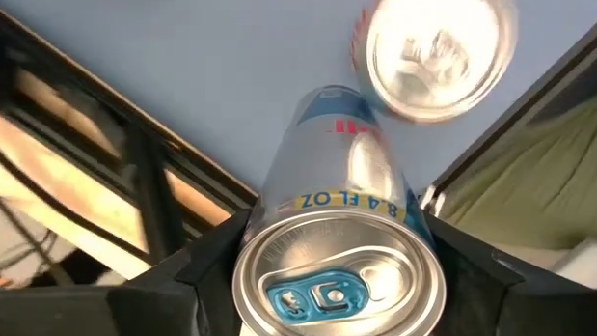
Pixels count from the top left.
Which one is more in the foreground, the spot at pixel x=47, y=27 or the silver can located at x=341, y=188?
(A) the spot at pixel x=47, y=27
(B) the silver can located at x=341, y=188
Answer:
B
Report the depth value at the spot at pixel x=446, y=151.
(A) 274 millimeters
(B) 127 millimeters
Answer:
A
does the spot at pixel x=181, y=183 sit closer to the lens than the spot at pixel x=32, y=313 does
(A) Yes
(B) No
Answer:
B
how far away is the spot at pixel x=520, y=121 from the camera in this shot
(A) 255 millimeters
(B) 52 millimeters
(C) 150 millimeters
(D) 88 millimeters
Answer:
A
